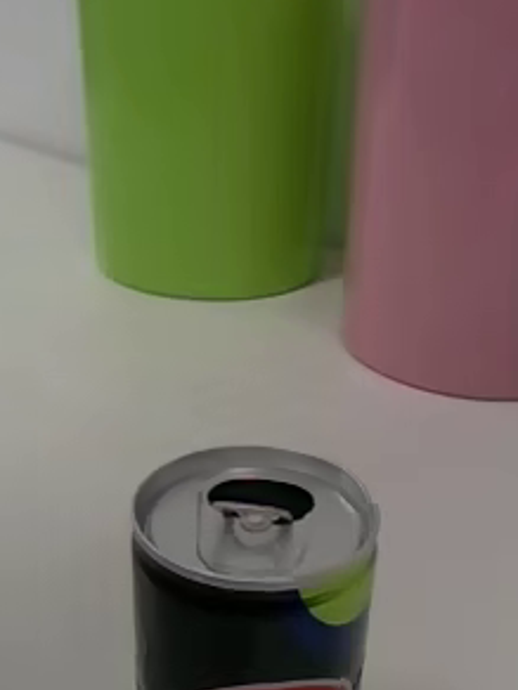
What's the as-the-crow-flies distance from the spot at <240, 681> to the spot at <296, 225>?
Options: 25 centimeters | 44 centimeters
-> 44 centimeters
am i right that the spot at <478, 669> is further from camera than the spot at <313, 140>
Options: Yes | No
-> No
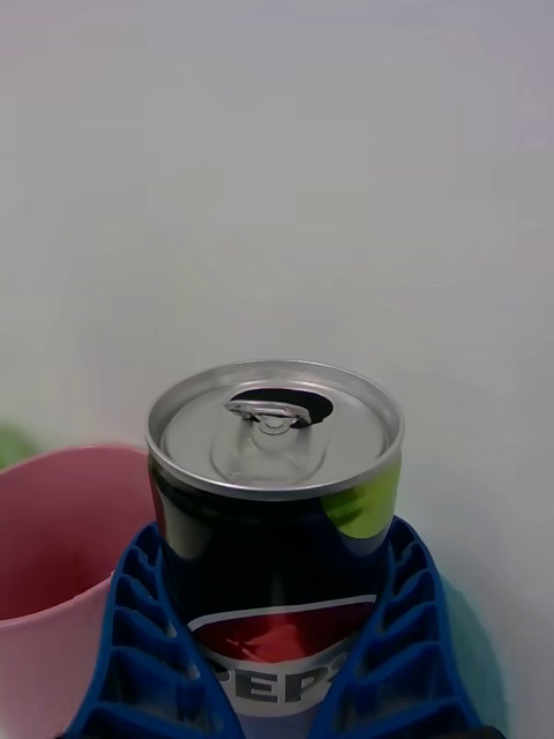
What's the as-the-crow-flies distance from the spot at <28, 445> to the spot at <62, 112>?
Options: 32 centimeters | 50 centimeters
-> 32 centimeters
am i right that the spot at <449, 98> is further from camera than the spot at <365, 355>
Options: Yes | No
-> No
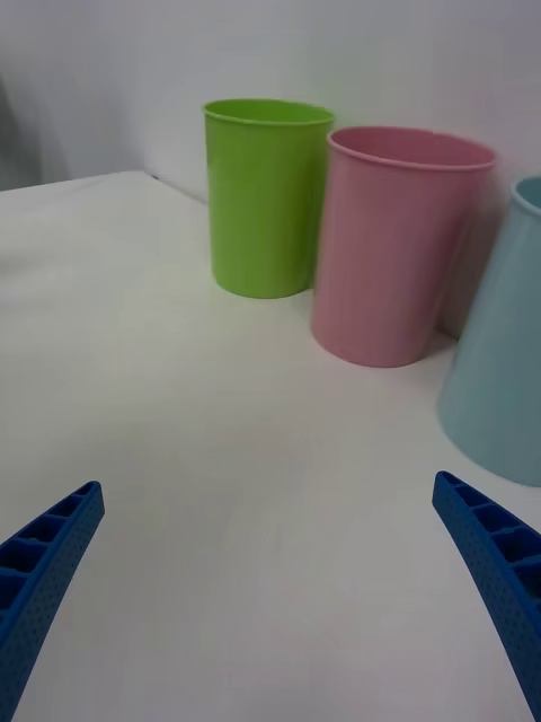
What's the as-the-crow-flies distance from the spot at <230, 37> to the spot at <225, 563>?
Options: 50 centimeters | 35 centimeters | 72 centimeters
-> 72 centimeters
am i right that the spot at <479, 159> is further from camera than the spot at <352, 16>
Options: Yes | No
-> No
